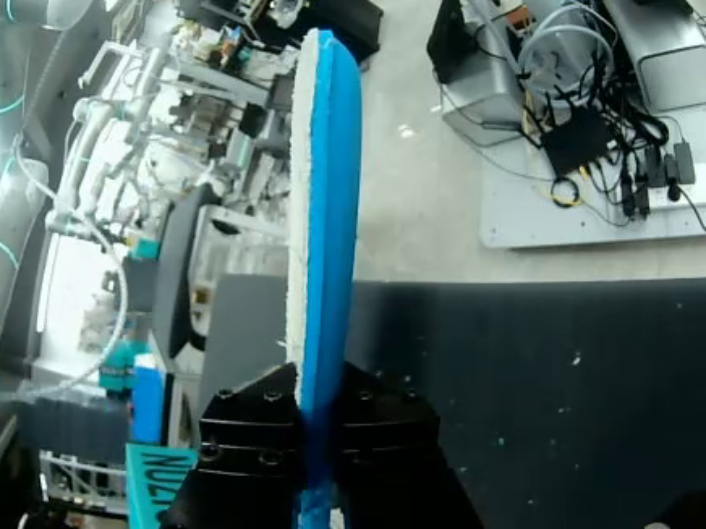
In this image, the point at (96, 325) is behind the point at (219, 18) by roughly 1.72 m.
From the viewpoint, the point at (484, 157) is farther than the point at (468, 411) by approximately 0.79 m.
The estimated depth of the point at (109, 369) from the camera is 1.54 m.
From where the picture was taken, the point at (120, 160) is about 1.78 m away.
